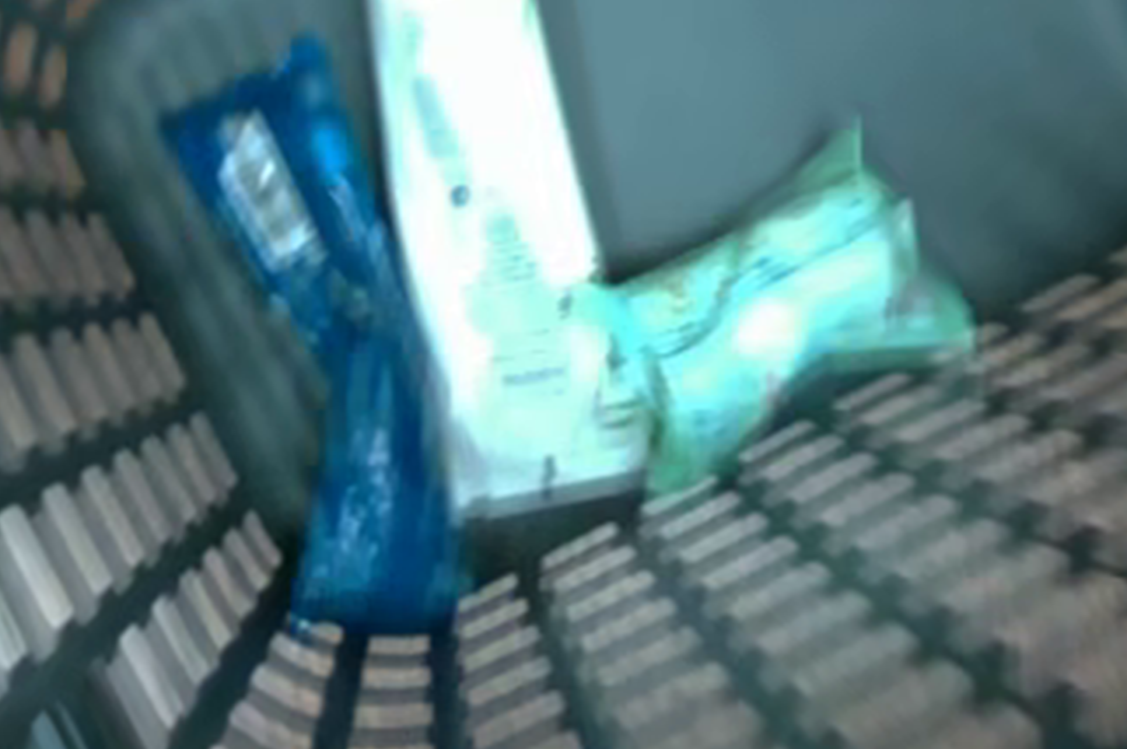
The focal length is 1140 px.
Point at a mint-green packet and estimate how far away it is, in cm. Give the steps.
Position in the image: (806, 299)
Edges: (615, 380), (914, 236)
Size in the image = √((914 − 615)² + (380 − 236)²) = 332 px
Real size ≈ 10.4 cm
Distance = focal length × real size / size in the image = 1140 × 10.4 / 332 = 35.7 cm
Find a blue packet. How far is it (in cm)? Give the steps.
Position in the image: (271, 159)
Edges: (249, 79), (403, 632)
Size in the image = √((403 − 249)² + (632 − 79)²) = 574 px
Real size ≈ 17.7 cm
Distance = focal length × real size / size in the image = 1140 × 17.7 / 574 = 35.2 cm
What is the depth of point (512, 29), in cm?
35.4
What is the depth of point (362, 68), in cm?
37.7
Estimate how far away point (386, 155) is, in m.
0.36
